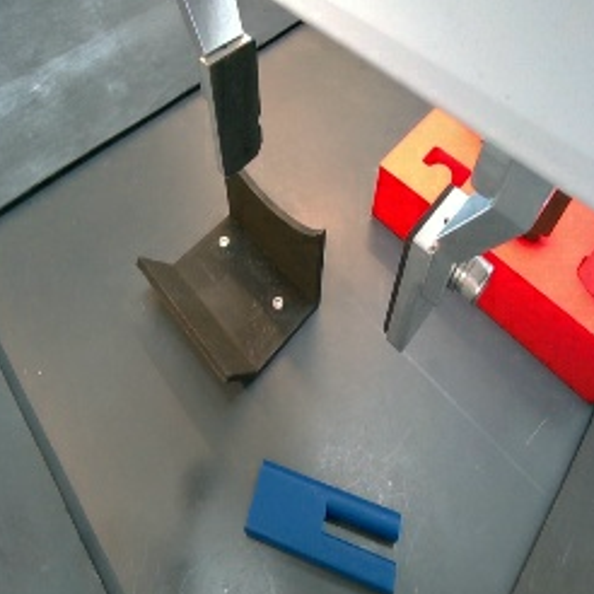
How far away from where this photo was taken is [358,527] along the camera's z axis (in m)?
0.26

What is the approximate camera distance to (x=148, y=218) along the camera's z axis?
38.9 centimetres

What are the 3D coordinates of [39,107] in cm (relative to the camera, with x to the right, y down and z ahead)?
(-27.6, -15.3, 40.0)

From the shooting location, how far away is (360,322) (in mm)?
337

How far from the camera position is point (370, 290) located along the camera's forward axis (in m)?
0.35

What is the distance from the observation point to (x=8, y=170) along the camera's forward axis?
0.39 m

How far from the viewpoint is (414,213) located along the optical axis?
1.159 ft

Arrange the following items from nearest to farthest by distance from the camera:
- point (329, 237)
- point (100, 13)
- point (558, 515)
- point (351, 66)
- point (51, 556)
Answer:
point (51, 556) < point (558, 515) < point (329, 237) < point (100, 13) < point (351, 66)

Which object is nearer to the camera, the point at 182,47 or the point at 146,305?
the point at 146,305

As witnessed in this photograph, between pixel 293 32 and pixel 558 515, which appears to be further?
pixel 293 32

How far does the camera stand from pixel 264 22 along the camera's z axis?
1.755 feet

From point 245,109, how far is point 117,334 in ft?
0.76

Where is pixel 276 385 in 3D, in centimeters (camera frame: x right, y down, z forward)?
(-1.7, 5.4, 31.0)

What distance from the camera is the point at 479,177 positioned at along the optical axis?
0.10 metres

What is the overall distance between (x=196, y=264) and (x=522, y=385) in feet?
0.97

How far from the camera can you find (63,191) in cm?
40.5

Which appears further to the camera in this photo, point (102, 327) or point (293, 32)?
point (293, 32)

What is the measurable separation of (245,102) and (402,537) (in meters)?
0.23

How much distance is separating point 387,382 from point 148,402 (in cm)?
19.5

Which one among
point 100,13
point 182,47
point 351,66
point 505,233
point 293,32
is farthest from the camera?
point 293,32

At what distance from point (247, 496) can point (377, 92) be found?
1.331 feet

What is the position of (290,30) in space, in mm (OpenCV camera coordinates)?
(-9, -299, 561)
